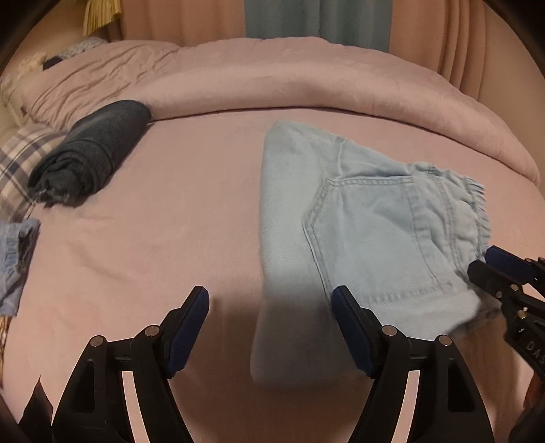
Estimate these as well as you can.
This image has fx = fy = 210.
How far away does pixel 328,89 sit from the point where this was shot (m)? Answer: Around 0.277 m.
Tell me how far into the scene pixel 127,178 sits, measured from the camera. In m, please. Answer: Estimated at 0.231 m.
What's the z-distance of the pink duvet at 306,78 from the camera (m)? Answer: Looks like 0.272 m.
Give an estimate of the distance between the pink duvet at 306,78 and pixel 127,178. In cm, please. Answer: My estimate is 31.3 cm.
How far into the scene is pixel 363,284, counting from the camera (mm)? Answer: Maybe 120 mm.
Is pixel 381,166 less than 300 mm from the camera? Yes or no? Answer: Yes.
